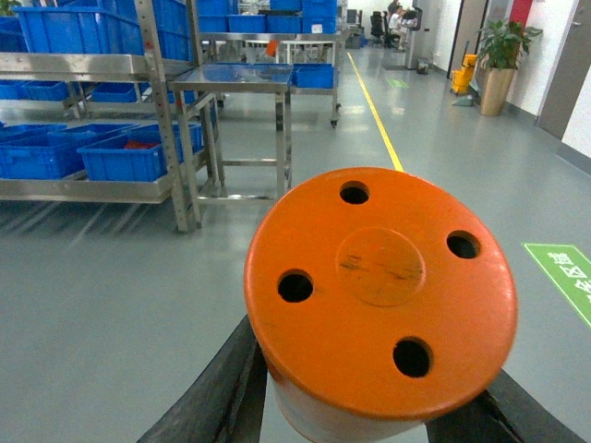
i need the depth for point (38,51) 141.7 centimetres.
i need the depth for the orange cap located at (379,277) 6.3 centimetres.
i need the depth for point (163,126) 164.7 centimetres.
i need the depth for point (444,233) 6.5 centimetres.
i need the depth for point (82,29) 137.8 centimetres.
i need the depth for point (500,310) 6.4 centimetres.
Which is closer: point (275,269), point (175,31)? Point (275,269).
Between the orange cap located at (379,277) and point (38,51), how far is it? 183.4 centimetres.
